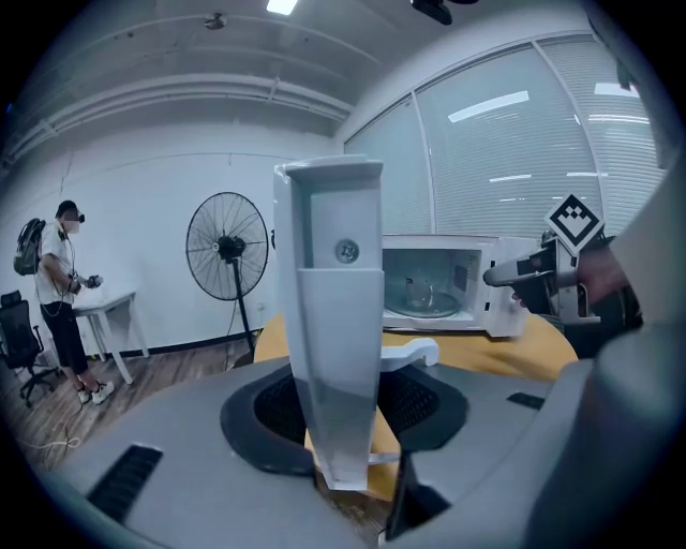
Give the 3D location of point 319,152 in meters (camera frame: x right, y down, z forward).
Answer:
(-0.306, -1.620, 1.851)

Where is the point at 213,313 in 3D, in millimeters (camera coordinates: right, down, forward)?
(-1366, 419, 1424)

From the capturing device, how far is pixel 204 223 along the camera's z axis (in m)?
0.905

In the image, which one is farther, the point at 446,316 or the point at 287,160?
the point at 287,160

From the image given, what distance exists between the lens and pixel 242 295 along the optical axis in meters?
1.128

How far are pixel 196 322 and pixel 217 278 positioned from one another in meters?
0.847

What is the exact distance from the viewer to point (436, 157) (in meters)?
0.927

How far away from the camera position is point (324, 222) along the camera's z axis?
0.062m

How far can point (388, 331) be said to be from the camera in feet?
1.383

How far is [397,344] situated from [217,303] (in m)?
1.816

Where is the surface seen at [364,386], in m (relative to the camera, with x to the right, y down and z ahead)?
(0.011, 0.056, 0.070)

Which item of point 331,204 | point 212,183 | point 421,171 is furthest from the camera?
point 212,183

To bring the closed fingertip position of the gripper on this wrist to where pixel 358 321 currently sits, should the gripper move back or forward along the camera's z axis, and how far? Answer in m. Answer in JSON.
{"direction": "back", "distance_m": 0.046}

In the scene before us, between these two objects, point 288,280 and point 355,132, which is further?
point 355,132

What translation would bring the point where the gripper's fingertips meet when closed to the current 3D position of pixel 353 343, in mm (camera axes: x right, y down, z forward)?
(-4, -24, -44)

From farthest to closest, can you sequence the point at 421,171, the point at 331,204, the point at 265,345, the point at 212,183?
the point at 212,183
the point at 421,171
the point at 265,345
the point at 331,204

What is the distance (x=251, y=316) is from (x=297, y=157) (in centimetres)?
199.4

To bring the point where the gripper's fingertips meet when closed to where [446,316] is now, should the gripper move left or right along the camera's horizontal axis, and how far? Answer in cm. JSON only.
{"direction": "right", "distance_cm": 26.3}

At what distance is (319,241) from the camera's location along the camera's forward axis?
6.3cm

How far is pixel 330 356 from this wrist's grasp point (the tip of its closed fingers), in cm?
4.7

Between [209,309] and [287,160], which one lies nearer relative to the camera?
[209,309]

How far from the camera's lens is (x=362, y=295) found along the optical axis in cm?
6.2

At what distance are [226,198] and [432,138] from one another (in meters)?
1.581

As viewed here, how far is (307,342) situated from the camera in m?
0.067

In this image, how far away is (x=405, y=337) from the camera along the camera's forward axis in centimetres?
39.1

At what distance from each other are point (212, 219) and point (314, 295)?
52.22 inches

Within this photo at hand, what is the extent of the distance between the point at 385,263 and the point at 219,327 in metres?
1.828
